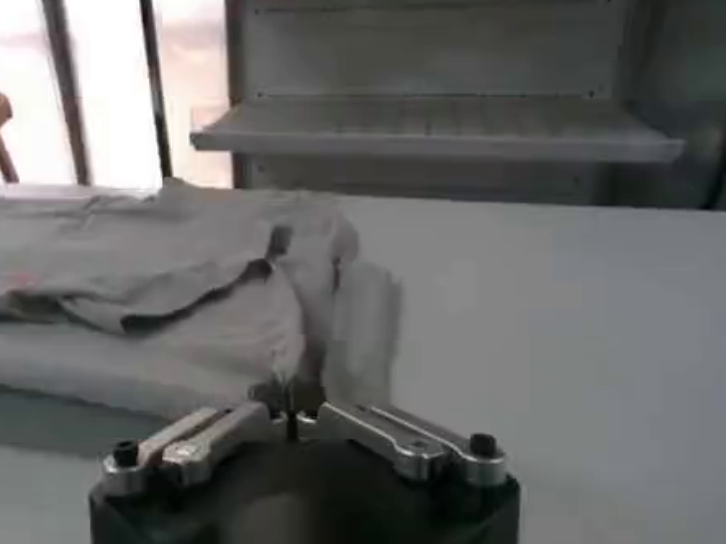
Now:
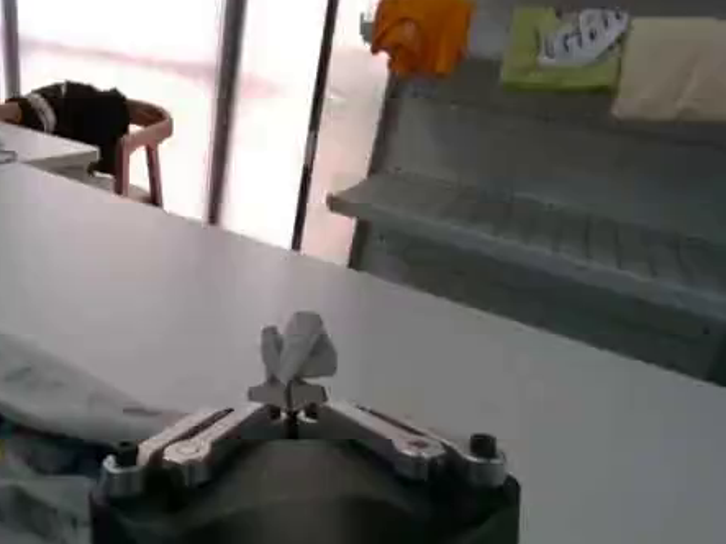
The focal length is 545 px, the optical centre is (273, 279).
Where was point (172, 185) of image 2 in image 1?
[27, 169]
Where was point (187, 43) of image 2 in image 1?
[4, 16]
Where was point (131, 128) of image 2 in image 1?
out of view
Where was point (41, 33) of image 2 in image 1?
out of view
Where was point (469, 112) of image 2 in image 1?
[314, 17]
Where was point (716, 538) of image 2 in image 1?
[641, 346]
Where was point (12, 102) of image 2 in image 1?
out of view
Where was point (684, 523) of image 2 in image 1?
[608, 341]
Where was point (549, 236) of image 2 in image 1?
[420, 122]
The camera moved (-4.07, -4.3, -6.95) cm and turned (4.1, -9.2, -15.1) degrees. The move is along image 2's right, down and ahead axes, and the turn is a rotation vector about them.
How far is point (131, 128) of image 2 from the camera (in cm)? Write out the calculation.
Match in image 1: out of view, so can't triangulate
Estimated depth ≈ 208.6 cm
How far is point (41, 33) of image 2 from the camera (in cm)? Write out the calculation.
Match in image 1: out of view, so can't triangulate
Estimated depth ≈ 238.8 cm
